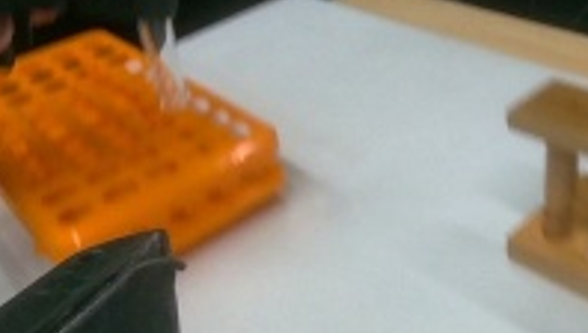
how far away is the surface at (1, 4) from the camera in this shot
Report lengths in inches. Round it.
The camera is 11 in from the surface at (1, 4).
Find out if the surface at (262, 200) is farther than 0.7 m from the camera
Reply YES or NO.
NO
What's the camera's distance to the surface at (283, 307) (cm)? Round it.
The surface at (283, 307) sits about 31 cm away.
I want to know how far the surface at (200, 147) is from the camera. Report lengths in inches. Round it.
Close to 14 in.
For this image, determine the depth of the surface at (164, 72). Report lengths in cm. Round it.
The camera is 33 cm from the surface at (164, 72).
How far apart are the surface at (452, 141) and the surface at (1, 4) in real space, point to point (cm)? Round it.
Estimated: 25 cm.
